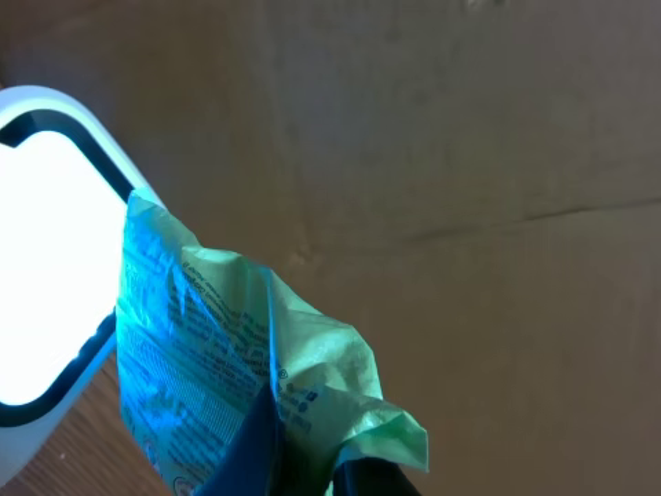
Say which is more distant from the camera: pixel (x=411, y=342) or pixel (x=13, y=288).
pixel (x=411, y=342)
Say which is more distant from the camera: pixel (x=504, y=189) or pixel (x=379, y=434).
pixel (x=504, y=189)
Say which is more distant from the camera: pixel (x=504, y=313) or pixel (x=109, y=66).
pixel (x=504, y=313)
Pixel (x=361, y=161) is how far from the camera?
22.3 cm
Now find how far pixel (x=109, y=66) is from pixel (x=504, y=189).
20.5 cm
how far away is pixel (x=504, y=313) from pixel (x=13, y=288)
23.5 cm
